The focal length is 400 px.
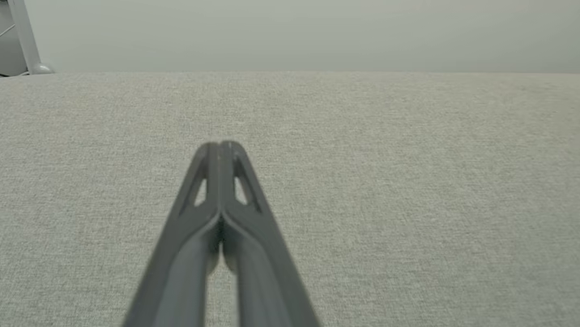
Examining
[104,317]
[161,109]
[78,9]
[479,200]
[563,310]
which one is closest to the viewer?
[104,317]

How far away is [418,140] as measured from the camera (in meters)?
0.367

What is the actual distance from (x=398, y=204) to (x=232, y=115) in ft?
0.531

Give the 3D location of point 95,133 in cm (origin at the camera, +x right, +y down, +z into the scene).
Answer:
(-17.3, -2.6, 32.6)

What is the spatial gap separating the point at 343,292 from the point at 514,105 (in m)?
0.307

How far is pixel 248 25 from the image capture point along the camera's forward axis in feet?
2.125

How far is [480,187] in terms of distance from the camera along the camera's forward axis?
12.96 inches

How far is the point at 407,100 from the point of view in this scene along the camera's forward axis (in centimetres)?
42.9

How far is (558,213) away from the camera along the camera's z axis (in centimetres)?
31.9

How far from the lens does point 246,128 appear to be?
35.3 cm

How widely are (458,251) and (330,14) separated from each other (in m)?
0.480

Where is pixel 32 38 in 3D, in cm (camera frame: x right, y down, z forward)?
(-45.6, -22.3, 61.3)

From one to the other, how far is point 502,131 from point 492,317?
7.85 inches

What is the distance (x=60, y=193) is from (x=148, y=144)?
82mm

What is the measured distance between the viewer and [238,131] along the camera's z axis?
0.348 meters

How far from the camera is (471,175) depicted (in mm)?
338

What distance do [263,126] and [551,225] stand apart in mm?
217

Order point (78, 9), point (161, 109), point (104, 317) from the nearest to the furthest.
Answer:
point (104, 317)
point (161, 109)
point (78, 9)

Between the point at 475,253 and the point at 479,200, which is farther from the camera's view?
the point at 479,200

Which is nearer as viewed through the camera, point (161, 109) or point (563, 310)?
point (563, 310)

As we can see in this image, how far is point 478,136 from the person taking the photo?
15.10 inches

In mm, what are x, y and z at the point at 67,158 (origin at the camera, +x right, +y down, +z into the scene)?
(-182, -3, 298)

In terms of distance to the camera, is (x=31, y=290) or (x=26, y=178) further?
(x=26, y=178)
